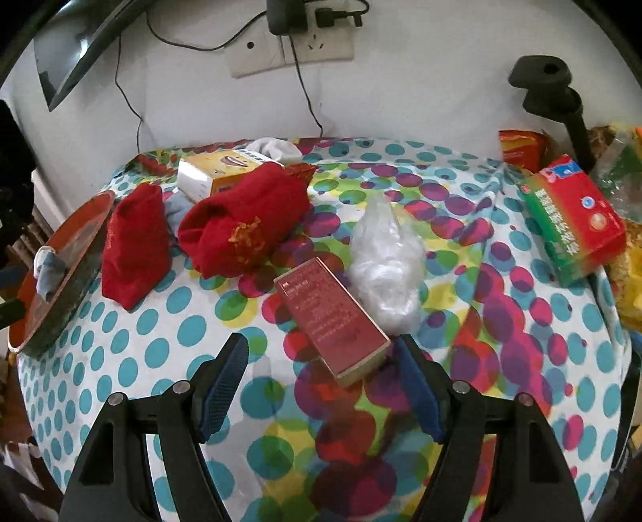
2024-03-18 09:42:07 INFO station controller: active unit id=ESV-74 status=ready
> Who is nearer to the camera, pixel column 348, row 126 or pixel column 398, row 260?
The closer one is pixel column 398, row 260.
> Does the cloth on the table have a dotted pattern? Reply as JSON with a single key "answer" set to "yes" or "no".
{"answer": "yes"}
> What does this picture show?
A robot gripper reaches over a table covered with a colourful dotted cloth, on which there are boxes, red fabric items and a clear plastic bag.
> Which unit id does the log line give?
The unit id is ESV-74.
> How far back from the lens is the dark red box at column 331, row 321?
The camera is 10.6 cm from the dark red box at column 331, row 321.
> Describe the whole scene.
A table with a multicoloured dotted cloth stands against a pale wall that has power sockets and black cables. On it are two red cloth bundles, a crumpled clear plastic bag, several boxes and a reddish-brown tray at the left edge. Two black gripper fingers extend into view from the bottom.
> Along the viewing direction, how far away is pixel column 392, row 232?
Looks like 12.3 cm.
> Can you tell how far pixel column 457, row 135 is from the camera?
About 23.8 cm from the camera.
